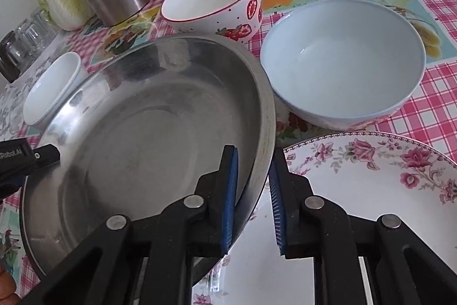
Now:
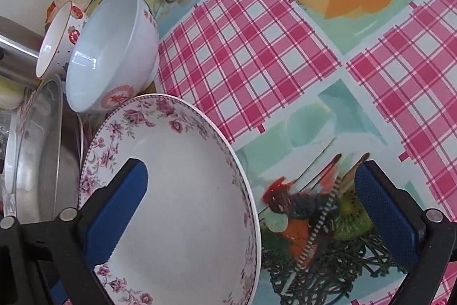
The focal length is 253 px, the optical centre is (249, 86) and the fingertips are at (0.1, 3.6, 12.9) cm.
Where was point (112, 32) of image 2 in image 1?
[331, 36]
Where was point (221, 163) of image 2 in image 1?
[454, 227]
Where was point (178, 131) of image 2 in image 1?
[408, 186]
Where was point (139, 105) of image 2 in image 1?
[383, 142]
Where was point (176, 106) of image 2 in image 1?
[435, 162]
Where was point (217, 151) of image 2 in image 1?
[455, 217]
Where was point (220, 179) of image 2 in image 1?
[441, 241]
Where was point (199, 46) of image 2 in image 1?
[424, 108]
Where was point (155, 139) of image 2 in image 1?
[369, 184]
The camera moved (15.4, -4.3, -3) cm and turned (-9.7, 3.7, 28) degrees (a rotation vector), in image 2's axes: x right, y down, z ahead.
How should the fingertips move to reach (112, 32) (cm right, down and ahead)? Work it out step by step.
In image 1: (331, 36)
Lens distortion: too large to triangulate
Depth by eye ≈ 22.5 cm
Right of the camera ≈ -13.8 cm
Down from the camera ≈ -5.5 cm
Offset = (right, down, depth) - fingertips = (-13.8, -5.5, 22.5) - (0.1, 3.6, 12.9) = (-13.9, -9.1, 9.6) cm
Between the fingers? no
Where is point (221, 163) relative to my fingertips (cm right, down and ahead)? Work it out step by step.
In image 1: (454, 227)
Lens distortion: too large to triangulate
Depth by eye ≈ 14.3 cm
Right of the camera = (x - centre x) · depth / focal length = (221 - 249) · 14.3 / 253 = -1.6 cm
Down from the camera = (y - centre y) · depth / focal length = (163 - 86) · 14.3 / 253 = 4.4 cm
Offset = (right, down, depth) - fingertips = (-1.6, 4.4, 14.3) - (0.1, 3.6, 12.9) = (-1.7, 0.8, 1.4) cm
Between the fingers? maybe
